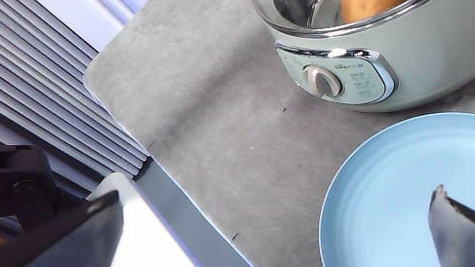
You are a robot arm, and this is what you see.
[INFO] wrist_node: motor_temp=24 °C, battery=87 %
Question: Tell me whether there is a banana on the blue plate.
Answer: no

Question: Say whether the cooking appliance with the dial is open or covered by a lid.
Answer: open

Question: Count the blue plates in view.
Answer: one

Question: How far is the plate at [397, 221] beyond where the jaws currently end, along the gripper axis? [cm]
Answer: About 20.6 centimeters, forward only.

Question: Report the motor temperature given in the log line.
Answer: 24 °C

